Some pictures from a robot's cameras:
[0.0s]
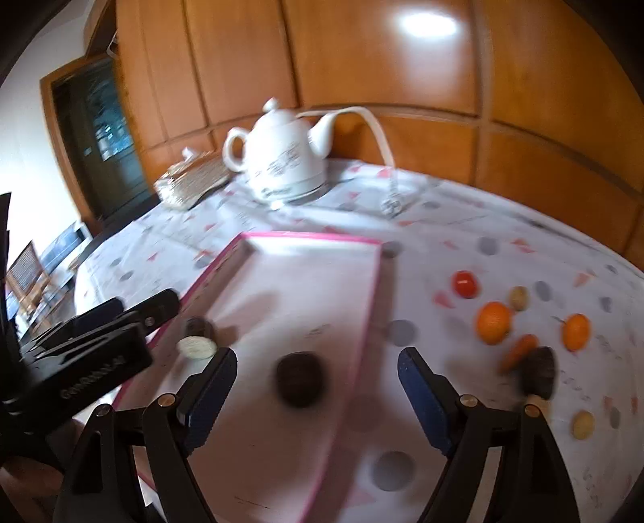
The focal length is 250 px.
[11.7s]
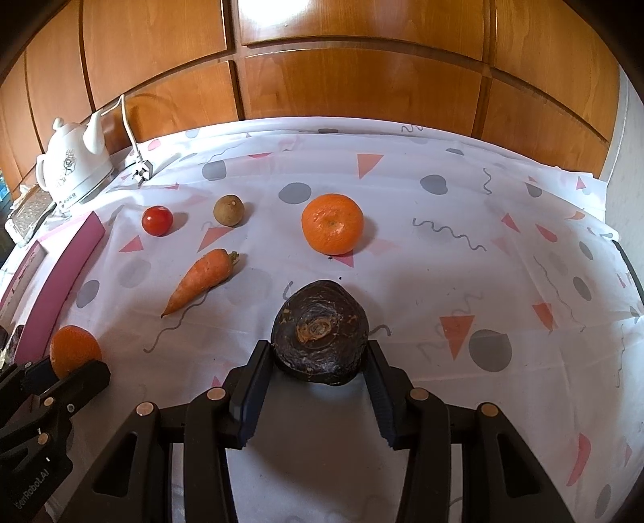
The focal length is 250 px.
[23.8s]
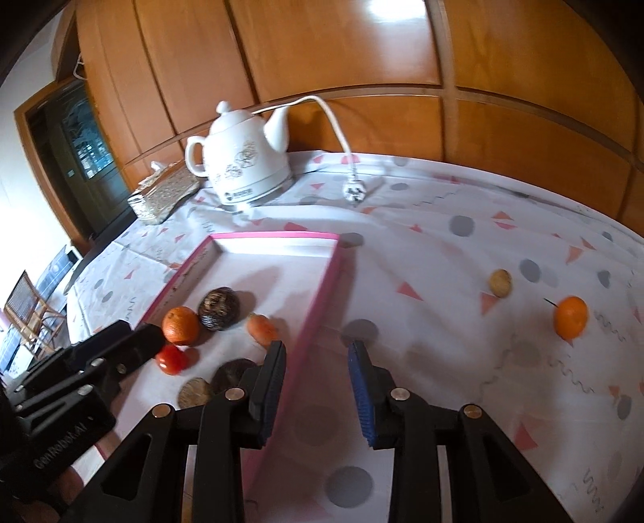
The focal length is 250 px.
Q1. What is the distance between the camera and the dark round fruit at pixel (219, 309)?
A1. ~22cm

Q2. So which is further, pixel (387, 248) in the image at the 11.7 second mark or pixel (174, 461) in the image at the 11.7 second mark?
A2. Pixel (387, 248) in the image at the 11.7 second mark

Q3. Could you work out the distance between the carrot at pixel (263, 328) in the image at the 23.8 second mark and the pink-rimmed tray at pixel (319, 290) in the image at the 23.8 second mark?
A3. ~6cm

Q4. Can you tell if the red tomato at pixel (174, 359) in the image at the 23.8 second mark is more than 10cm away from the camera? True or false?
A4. True

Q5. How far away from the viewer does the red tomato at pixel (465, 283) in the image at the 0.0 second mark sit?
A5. ~22cm

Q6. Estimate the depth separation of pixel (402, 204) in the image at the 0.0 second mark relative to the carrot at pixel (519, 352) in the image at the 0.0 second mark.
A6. ~19cm

